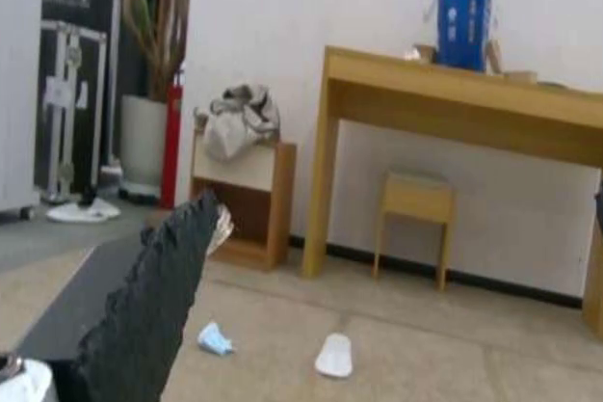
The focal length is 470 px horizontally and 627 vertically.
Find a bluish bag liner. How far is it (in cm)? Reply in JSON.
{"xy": [465, 1], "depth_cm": 200.5}
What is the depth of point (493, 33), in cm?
225.8
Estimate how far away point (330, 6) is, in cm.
245.9
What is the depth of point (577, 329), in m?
2.083
